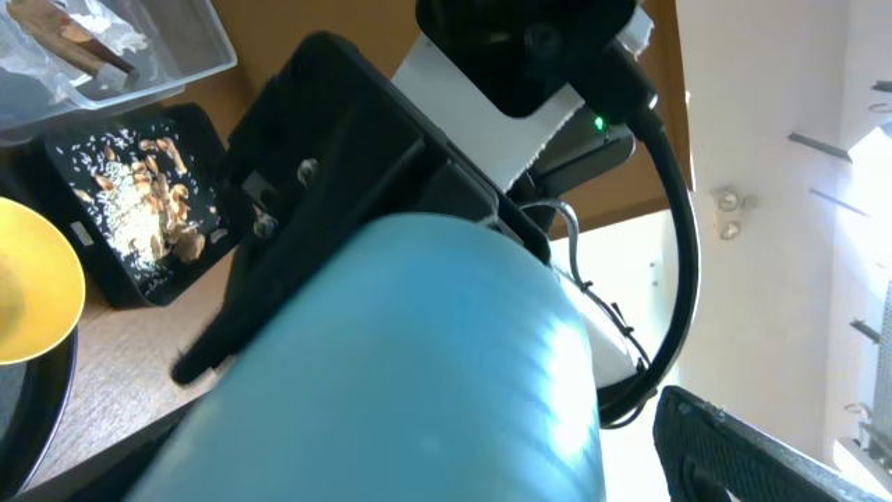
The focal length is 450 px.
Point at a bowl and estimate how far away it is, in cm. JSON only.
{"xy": [42, 274], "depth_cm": 35.3}
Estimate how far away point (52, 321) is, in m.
0.343
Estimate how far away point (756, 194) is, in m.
2.659
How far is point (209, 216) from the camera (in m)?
0.621
